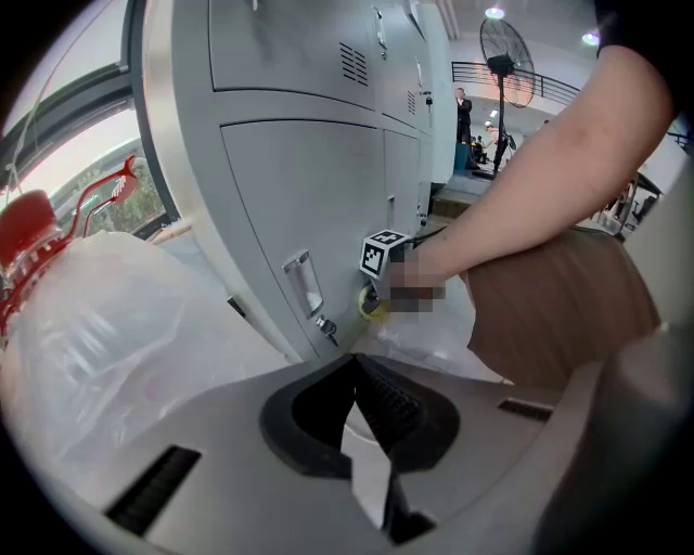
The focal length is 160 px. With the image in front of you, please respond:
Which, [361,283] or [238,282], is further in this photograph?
[361,283]

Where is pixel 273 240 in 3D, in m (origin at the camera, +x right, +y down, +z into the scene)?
(-0.080, -0.037, 0.162)

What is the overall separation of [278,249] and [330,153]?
141 millimetres

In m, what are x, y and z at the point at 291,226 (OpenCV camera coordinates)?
(-0.066, -0.056, 0.175)

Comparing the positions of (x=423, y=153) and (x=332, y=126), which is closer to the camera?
(x=332, y=126)

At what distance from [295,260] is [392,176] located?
306 millimetres

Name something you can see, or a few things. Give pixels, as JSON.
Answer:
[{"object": "standing fan", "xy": [506, 49]}]

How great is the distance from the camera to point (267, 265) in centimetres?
16.5

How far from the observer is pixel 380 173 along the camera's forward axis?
29.6cm

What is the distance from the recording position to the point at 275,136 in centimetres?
12.0

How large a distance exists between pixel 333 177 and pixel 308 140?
60 millimetres

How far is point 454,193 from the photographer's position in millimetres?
858

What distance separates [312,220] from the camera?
19.9 centimetres

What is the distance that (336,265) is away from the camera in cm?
27.1

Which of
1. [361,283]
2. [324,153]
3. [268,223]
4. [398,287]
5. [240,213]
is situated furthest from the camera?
[361,283]

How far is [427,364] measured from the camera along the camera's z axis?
15.31 inches

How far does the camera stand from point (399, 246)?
0.283m

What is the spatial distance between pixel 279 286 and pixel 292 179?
0.403 feet
